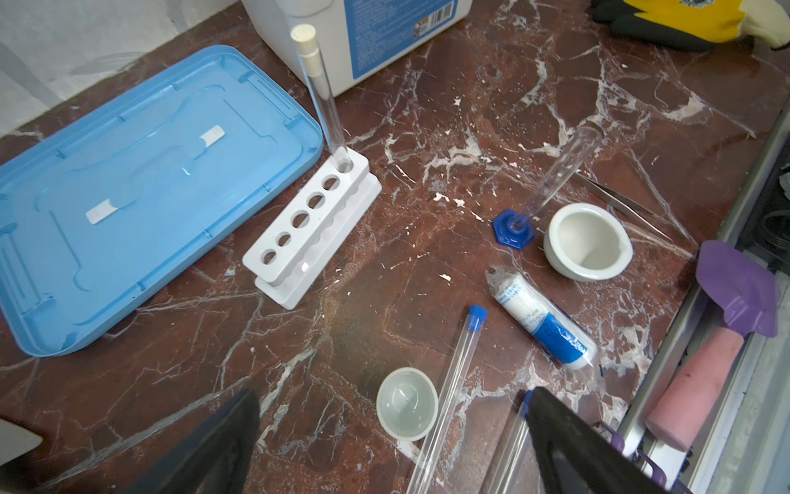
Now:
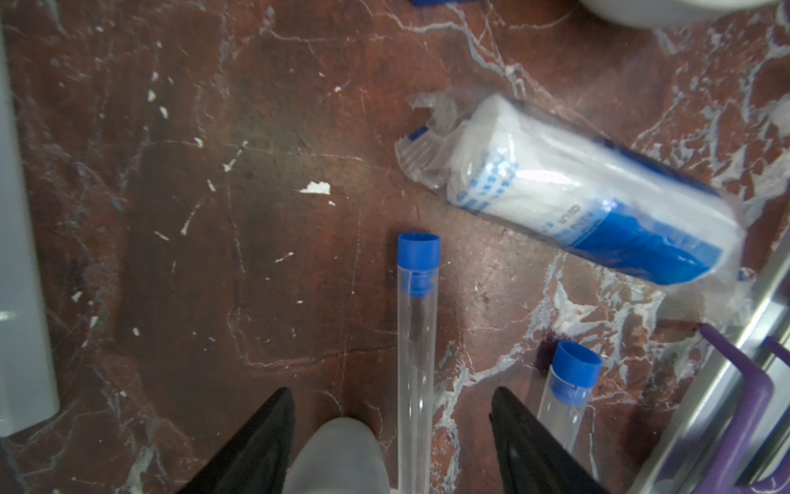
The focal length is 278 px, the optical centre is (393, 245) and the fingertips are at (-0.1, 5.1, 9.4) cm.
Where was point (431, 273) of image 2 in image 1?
[480, 322]
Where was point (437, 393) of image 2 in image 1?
[462, 392]
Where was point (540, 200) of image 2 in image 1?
[525, 303]
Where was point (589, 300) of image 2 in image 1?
[545, 378]
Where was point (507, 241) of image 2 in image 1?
[512, 330]
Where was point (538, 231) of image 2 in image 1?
[524, 318]
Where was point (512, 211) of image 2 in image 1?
[514, 306]
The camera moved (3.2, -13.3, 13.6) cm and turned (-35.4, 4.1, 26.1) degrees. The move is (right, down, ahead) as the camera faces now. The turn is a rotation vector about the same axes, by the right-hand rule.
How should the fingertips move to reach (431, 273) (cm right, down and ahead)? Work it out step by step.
Same point in image 1: (480, 322)
Lens distortion: small
With the camera's turn undone = (480, 322) rotated by (35.4, -4.1, -26.1) degrees = (449, 105)
Shift in y = 105 - 273 = -168 px
Pixels from centre = 105 - 245 = -140 px
Depth = (focal length × move down - pixels from centre × move ahead) / shift = (278 × (-13.3) - (-140) × 13.6) / (-168) = (-3697.4 - (-1904)) / (-168) = -1793.4 / (-168) = 10.7 cm
Right of the camera = (x - centre x) × depth / focal length = (431 - 393) × 10.7 / 278 = 1.5 cm
Down from the camera = (y - centre y) × depth / focal length = (273 - 245) × 10.7 / 278 = 1.1 cm
Offset = (right, down, depth) - fingertips = (1.5, 1.1, 10.7) - (-0.1, 5.1, 9.4) = (1.6, -4.0, 1.3) cm
Between the fingers? no
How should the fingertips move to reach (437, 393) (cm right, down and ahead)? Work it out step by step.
Same point in image 1: (462, 392)
Lens distortion: small
With the camera's turn undone = (462, 392) rotated by (35.4, -4.1, -26.1) degrees = (451, 177)
Shift in y = 177 - 393 = -216 px
Pixels from centre = 177 - 245 = -68 px
Depth = (focal length × move down - pixels from centre × move ahead) / shift = (278 × (-13.3) - (-68) × 13.6) / (-216) = (-3697.4 - (-924.8)) / (-216) = -2772.6 / (-216) = 12.8 cm
Right of the camera ≈ 2.1 cm
Down from the camera ≈ 6.4 cm
Offset = (right, down, depth) - fingertips = (2.1, 6.4, 12.8) - (-0.1, 5.1, 9.4) = (2.2, 1.3, 3.4) cm
Between the fingers? no
